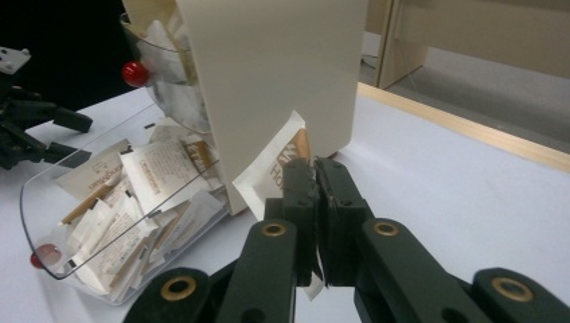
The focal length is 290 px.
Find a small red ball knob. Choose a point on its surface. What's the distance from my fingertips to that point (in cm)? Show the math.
Where the fingertips would meet: pixel (307, 178), depth ≈ 11.2 cm
Small red ball knob: pixel (135, 73), depth ≈ 20.3 cm
Forward = object depth − fingertip depth = 20.3 − 11.2 = 9.1 cm
Right of the fingertips ≈ -11.3 cm
Down from the fingertips ≈ -6.8 cm
Total distance = √(forward² + right² + down²) = √(9.1² + (-11.3)² + (-6.8)²) = 16.0 cm
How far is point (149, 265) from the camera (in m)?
0.219
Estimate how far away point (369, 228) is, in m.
0.070
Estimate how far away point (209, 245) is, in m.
0.254
